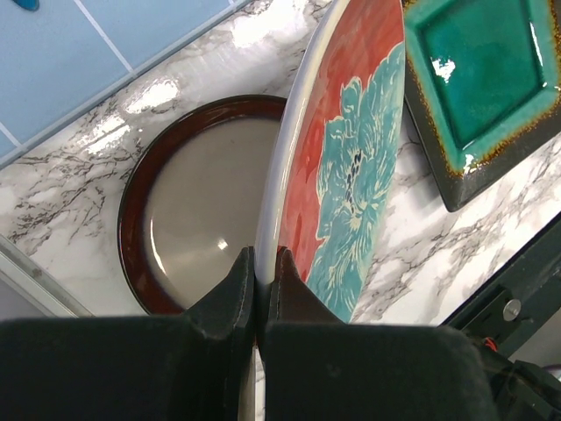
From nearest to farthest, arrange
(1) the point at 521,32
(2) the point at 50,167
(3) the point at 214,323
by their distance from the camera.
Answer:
(3) the point at 214,323 < (2) the point at 50,167 < (1) the point at 521,32

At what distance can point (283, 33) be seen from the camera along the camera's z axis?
10.07 inches

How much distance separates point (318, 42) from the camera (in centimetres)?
10.5

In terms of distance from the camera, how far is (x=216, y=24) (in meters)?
0.237

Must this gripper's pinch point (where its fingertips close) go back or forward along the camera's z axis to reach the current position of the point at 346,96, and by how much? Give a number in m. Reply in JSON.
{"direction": "forward", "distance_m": 0.023}

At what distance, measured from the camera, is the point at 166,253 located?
26.5 cm

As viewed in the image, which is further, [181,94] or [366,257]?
[366,257]

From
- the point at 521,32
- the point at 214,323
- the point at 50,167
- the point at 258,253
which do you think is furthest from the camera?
the point at 521,32

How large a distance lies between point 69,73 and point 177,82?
6.5 centimetres

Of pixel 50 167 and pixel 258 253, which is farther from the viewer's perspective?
pixel 50 167

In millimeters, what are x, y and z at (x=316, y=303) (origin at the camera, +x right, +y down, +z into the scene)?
(8, 22, 86)

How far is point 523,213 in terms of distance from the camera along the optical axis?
15.67 inches

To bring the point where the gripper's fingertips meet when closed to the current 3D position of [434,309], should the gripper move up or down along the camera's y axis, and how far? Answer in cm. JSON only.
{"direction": "down", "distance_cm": 8.8}

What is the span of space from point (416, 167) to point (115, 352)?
335mm

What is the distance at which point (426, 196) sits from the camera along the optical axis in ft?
1.118

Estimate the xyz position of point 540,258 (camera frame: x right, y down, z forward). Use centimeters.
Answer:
(32.6, 5.5, 42.9)

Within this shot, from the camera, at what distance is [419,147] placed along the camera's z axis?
32.4 centimetres

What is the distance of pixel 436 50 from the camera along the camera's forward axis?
0.959ft

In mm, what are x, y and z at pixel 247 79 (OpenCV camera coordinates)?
(-26, -101, 255)

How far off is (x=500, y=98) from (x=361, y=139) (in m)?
0.219

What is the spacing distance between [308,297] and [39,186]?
219 mm

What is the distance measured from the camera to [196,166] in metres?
0.254

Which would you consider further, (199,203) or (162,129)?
(199,203)

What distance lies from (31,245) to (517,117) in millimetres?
435

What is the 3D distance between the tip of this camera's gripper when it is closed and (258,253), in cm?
4.6

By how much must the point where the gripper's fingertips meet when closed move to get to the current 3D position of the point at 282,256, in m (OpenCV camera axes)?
(0.006, -0.003, -0.022)

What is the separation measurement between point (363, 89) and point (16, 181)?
22.5 centimetres
